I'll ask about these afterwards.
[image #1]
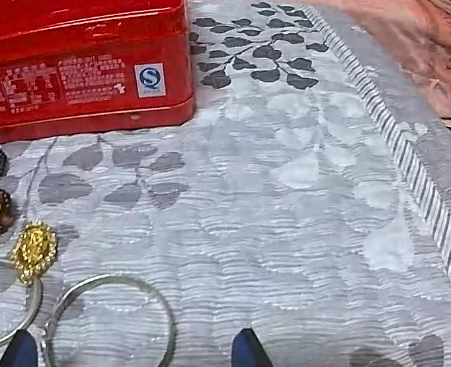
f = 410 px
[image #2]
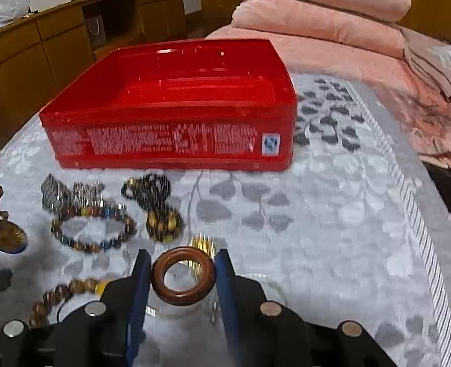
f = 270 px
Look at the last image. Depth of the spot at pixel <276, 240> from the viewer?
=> 195 mm
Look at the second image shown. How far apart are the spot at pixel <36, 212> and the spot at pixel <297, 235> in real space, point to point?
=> 234 mm
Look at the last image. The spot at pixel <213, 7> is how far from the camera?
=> 3407 mm
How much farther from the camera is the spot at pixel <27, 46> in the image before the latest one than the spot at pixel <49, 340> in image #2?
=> 128 mm
